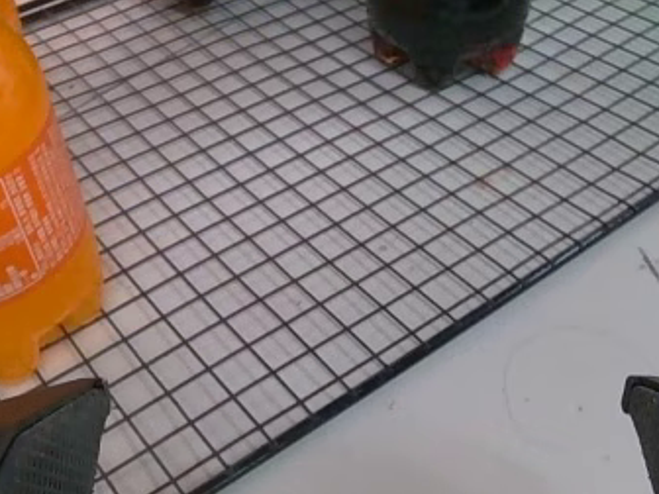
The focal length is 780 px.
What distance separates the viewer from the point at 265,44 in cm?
33.6

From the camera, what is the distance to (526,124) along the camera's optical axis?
0.934ft

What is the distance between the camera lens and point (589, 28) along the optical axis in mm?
332

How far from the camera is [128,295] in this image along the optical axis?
233mm

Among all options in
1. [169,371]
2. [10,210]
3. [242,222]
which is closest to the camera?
[10,210]

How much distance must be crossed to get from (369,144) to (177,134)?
0.07m

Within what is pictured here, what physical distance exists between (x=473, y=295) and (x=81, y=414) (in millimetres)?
149

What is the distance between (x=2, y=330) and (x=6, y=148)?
0.169 ft

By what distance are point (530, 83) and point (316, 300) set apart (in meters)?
0.14

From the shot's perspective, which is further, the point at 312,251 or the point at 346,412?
the point at 312,251

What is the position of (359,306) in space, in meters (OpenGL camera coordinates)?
(0.009, -0.018, -0.224)

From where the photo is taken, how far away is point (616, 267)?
23.1cm

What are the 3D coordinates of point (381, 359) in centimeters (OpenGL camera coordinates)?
(1.4, -3.1, -20.9)

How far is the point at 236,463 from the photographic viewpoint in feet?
0.61

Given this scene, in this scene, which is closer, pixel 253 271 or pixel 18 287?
pixel 18 287

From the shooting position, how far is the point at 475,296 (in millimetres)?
224

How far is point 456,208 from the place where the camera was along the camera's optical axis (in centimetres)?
25.3

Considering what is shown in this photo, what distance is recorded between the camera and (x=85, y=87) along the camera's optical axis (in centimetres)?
31.9

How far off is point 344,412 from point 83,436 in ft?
0.36

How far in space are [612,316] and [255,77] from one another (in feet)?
0.56

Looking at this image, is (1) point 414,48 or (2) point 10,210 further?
(1) point 414,48

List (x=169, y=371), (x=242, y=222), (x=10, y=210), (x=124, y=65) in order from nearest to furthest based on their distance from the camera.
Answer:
(x=10, y=210) → (x=169, y=371) → (x=242, y=222) → (x=124, y=65)

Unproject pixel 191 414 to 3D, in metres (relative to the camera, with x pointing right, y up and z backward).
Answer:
(-0.036, -0.044, -0.199)
